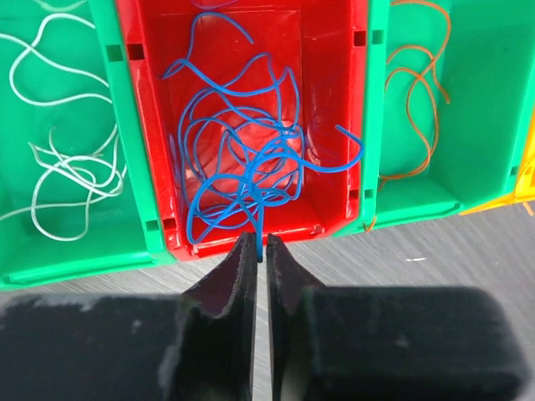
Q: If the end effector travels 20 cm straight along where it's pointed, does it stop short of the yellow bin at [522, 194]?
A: No
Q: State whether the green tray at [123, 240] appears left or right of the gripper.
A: Left
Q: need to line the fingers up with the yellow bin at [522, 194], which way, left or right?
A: Right
